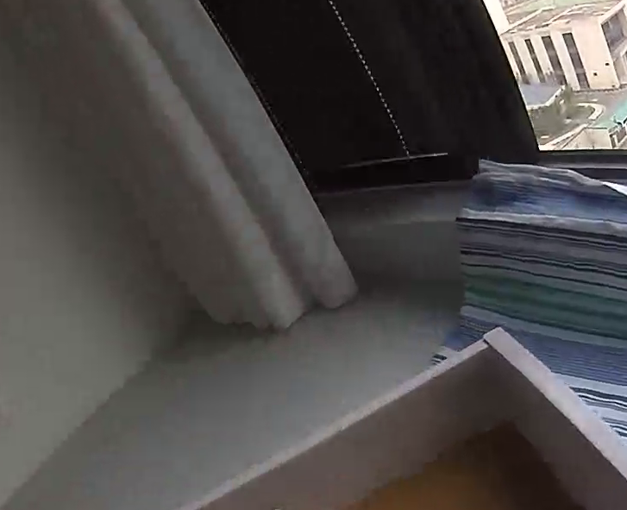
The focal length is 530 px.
Question: Is pixel <300, 352> nearer than 100 cm to the camera or not? Return a boolean.
Answer: true

Question: What's the z-distance of pixel <454, 221> from the camera?
Answer: 66.7 cm

Question: depth from camera for pixel <189, 34>
Answer: 68.8 cm

